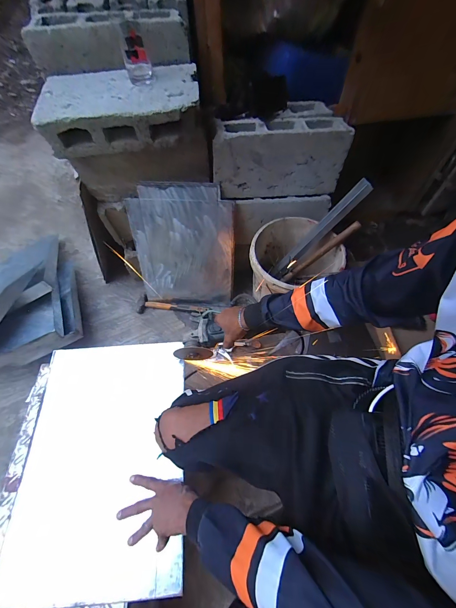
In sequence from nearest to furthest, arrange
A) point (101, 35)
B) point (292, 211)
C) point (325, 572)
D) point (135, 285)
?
point (325, 572) → point (101, 35) → point (292, 211) → point (135, 285)

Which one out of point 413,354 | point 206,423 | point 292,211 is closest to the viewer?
point 413,354

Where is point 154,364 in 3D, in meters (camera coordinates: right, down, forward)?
(-0.200, 0.166, 0.713)

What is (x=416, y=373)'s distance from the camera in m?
0.337

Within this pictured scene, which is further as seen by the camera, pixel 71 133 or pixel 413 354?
pixel 71 133

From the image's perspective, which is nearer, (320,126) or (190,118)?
(190,118)

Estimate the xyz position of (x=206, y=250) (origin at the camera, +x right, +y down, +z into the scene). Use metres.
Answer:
(-0.078, -0.196, 0.958)

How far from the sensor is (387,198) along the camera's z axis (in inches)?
51.23

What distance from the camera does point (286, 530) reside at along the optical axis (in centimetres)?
34.2

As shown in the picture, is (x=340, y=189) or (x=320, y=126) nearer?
(x=320, y=126)

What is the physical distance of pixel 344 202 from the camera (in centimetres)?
79.2

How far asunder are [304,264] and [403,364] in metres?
0.552

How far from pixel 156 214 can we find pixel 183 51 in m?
0.421

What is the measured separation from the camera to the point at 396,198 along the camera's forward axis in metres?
1.292

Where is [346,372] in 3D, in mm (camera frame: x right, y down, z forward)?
(205, 118, 451)

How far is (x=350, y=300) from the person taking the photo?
0.439 meters

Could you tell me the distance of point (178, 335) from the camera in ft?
3.437

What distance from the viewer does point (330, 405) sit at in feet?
1.389

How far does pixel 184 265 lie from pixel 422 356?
80.9 centimetres

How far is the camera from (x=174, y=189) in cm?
81.2

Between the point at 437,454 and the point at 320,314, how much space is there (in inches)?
10.24

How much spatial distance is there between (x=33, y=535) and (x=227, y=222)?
91.6 centimetres

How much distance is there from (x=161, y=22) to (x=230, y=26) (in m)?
0.231
